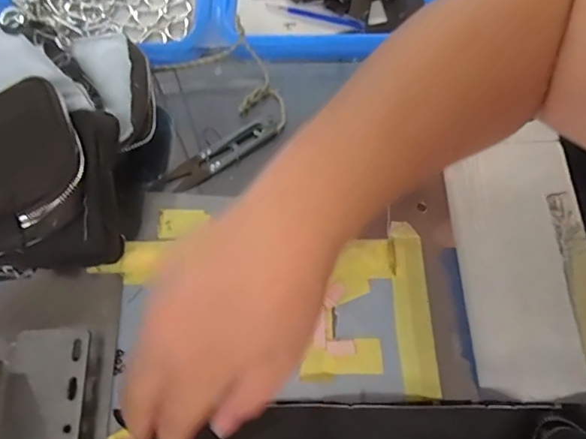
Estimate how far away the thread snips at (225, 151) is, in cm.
37.9
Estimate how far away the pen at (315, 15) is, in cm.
45.3
